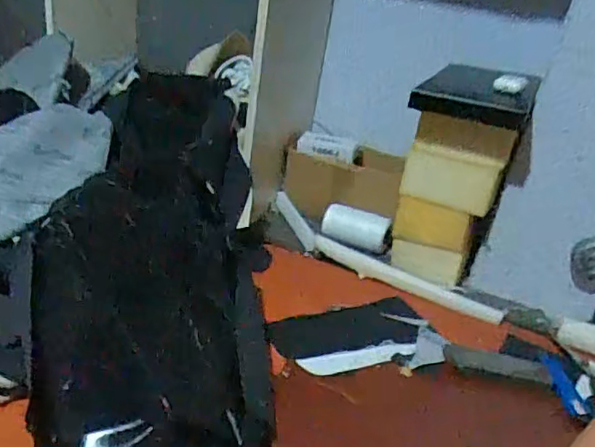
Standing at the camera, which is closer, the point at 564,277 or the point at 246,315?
the point at 246,315

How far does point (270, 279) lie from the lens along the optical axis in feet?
3.398

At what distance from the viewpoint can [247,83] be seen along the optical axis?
122.1 cm

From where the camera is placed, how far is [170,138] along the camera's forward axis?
1.226m

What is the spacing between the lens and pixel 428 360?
87.8 cm

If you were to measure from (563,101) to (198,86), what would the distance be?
2.079ft

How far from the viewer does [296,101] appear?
142.3 centimetres

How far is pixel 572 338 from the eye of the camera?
39.37 inches

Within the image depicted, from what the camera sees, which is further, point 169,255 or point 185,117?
point 185,117

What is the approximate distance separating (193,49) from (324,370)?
2.923 feet

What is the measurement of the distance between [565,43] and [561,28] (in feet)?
0.198

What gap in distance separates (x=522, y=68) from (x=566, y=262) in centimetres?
33.1

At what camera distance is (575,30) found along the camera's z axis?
1.023 meters

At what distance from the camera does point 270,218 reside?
47.57 inches

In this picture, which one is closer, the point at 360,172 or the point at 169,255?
the point at 169,255

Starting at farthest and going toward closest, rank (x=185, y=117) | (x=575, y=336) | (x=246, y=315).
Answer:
(x=185, y=117)
(x=575, y=336)
(x=246, y=315)

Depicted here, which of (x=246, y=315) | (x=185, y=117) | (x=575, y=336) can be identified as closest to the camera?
(x=246, y=315)

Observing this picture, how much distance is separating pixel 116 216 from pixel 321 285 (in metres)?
0.386

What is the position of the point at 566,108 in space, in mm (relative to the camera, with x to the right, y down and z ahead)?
(425, -180, 1025)

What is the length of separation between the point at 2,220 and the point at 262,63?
0.626 metres

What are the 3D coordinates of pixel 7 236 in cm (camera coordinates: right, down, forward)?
(-47.0, 2.0, 89.5)

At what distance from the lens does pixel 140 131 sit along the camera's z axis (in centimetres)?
117.1

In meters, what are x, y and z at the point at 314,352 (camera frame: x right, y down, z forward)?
(0.022, 0.190, 0.844)
